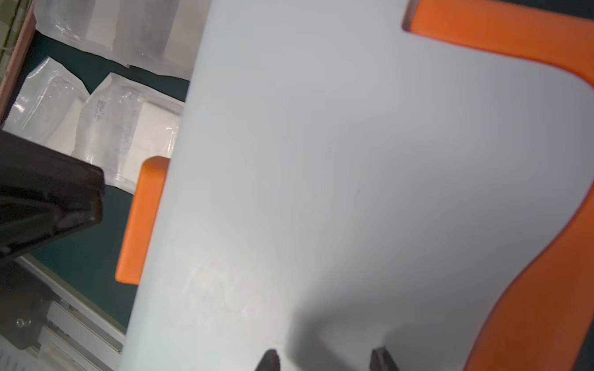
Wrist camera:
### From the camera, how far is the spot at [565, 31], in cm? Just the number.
8.3

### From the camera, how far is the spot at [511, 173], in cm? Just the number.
8.4

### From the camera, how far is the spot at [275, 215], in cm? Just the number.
10.8

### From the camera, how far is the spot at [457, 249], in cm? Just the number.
8.8

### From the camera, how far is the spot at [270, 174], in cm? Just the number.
10.9

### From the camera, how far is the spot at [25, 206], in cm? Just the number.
12.1

